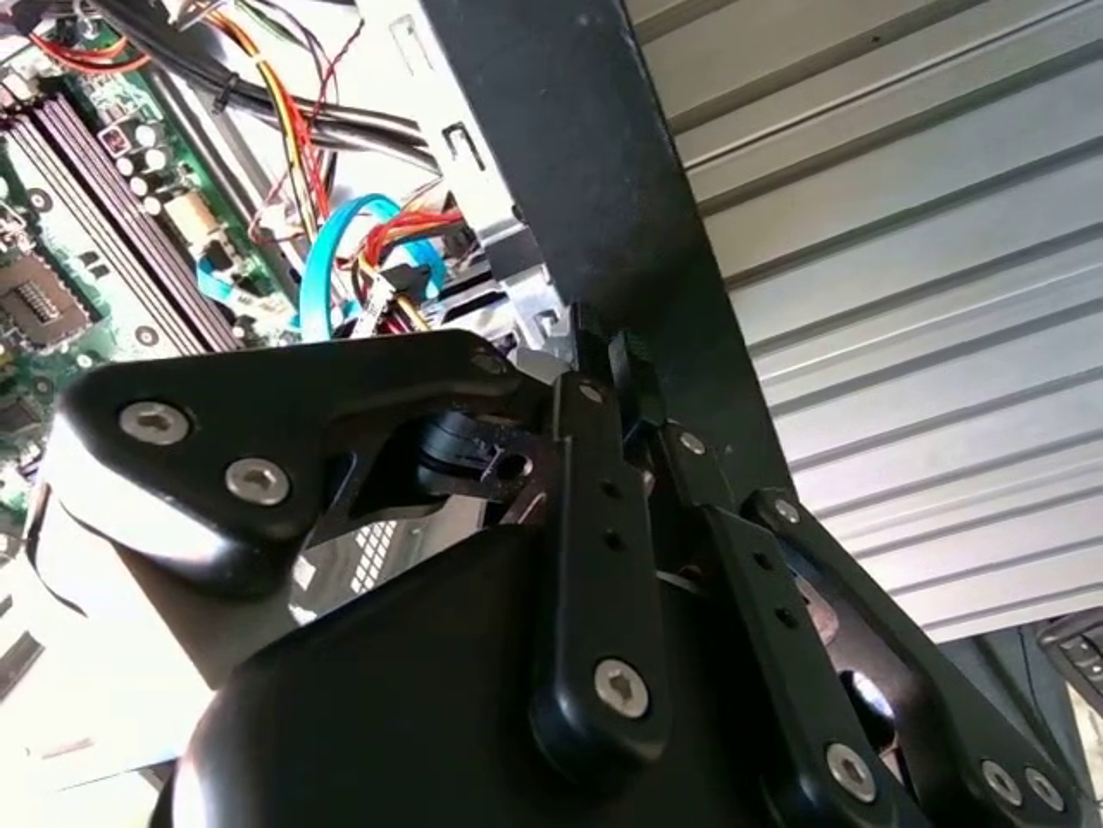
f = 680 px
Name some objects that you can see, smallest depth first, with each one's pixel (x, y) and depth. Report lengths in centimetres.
1. blue cable: [316, 309]; 16.0 cm
2. multicolored wire bundle: [311, 195]; 25.9 cm
3. multicolored wire bundle: [90, 61]; 26.5 cm
4. multicolored wire bundle: [324, 66]; 27.9 cm
5. blue cable: [209, 285]; 28.3 cm
6. green motherboard: [118, 242]; 31.5 cm

